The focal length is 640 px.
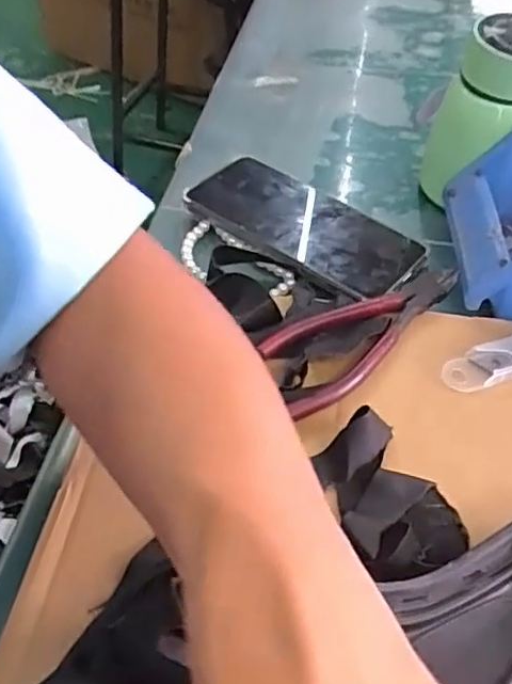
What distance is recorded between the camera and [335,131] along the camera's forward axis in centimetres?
56.7

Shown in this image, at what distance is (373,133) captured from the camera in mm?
570

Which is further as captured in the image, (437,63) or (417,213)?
(437,63)

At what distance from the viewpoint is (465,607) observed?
0.235 m

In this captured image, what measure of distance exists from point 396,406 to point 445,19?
59.0 centimetres

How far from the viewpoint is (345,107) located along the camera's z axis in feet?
1.990

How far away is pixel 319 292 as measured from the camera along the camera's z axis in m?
0.408

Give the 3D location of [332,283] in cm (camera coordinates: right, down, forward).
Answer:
(4.9, -3.7, 41.1)

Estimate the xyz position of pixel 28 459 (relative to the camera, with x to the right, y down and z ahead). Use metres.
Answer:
(-0.377, 0.196, 1.062)

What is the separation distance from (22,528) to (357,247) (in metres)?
0.268

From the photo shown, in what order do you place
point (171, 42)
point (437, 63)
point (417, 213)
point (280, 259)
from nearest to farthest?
point (280, 259) → point (417, 213) → point (437, 63) → point (171, 42)

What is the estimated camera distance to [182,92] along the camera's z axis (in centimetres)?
206.1

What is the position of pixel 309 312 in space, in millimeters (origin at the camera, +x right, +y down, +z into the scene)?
(32, -17, 377)

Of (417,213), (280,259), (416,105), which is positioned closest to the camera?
(280,259)

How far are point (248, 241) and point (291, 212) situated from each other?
0.124 ft

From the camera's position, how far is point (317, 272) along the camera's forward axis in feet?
1.366

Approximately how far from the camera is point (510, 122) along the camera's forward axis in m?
0.434

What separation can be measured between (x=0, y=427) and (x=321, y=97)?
2.560 ft

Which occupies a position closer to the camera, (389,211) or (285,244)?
(285,244)

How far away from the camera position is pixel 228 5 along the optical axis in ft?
5.169

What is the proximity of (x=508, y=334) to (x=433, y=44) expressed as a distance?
0.472m

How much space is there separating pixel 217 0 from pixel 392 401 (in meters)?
1.468

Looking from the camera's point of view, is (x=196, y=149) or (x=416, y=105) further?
(x=416, y=105)
